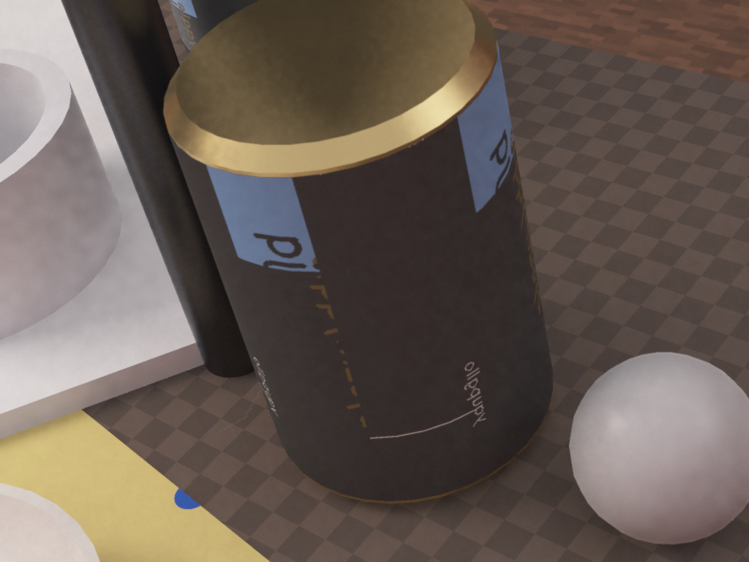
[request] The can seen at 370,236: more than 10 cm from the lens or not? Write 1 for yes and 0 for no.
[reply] 1
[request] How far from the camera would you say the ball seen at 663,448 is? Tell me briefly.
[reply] Approximately 29.2 cm.
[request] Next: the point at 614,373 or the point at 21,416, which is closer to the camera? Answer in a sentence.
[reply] The point at 614,373 is closer.
